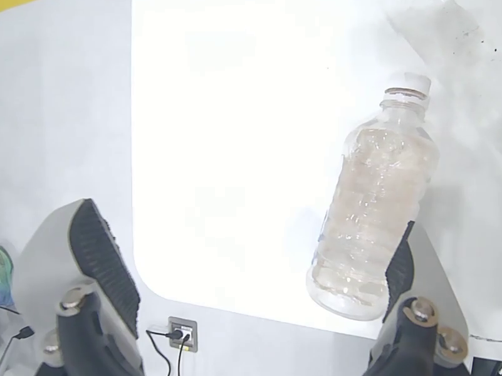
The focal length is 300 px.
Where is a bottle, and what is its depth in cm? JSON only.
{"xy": [388, 155], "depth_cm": 19.9}
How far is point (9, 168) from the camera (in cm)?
125.1
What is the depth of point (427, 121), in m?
0.241
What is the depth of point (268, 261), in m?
0.297
